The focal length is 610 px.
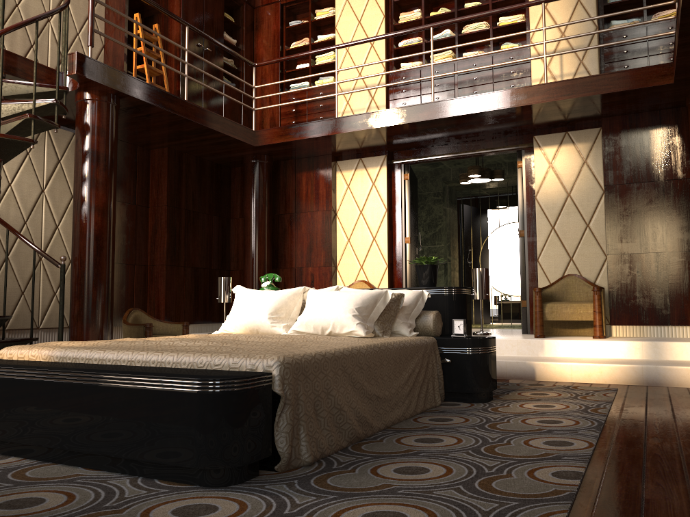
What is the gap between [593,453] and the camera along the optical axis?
87.1 inches

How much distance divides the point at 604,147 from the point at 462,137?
1305 millimetres

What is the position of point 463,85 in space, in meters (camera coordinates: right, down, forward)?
(1.20, -1.75, 6.13)

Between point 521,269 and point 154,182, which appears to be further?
point 154,182

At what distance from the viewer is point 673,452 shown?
2227 millimetres

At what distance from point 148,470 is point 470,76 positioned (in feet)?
17.2

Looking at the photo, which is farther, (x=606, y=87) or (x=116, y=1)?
(x=116, y=1)

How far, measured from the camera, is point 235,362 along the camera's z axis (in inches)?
80.5

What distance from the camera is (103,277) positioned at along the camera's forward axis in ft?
15.0

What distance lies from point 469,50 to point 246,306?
14.1 ft

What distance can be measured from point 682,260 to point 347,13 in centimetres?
425

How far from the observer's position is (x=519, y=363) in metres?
4.47

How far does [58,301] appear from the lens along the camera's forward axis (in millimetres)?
5305

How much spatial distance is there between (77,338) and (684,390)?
4.18m

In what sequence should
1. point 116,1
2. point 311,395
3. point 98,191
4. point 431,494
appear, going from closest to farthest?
point 431,494 < point 311,395 < point 98,191 < point 116,1

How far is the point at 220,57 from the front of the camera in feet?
22.3

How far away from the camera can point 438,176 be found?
7.79 metres

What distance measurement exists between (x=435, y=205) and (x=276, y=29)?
2.90 metres

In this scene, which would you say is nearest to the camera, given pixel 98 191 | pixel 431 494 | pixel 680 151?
pixel 431 494

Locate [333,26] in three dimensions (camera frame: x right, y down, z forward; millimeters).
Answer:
(-143, -2761, 7211)

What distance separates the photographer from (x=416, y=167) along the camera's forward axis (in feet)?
25.2

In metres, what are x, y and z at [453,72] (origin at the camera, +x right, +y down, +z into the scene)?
(0.96, -1.65, 5.38)

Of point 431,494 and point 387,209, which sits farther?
point 387,209
